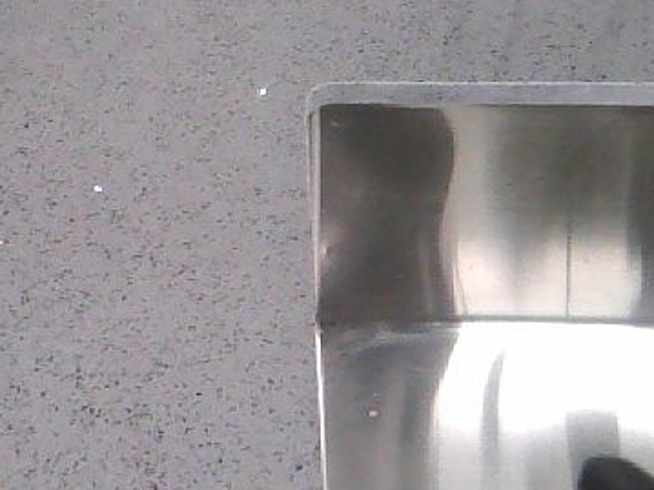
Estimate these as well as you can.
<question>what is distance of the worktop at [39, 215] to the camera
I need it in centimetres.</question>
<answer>40.2 cm</answer>
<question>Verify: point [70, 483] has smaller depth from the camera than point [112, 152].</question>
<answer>Yes</answer>
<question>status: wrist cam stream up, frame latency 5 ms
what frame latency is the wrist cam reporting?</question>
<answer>The wrist cam is reporting a frame latency of 5 ms.</answer>
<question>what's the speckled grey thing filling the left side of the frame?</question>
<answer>a stone-look countertop</answer>
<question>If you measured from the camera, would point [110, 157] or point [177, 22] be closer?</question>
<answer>Point [110, 157]</answer>
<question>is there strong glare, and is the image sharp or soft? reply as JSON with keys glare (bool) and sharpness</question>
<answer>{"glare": true, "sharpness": "soft"}</answer>
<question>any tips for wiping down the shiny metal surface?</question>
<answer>soft cloth, no abrasives</answer>
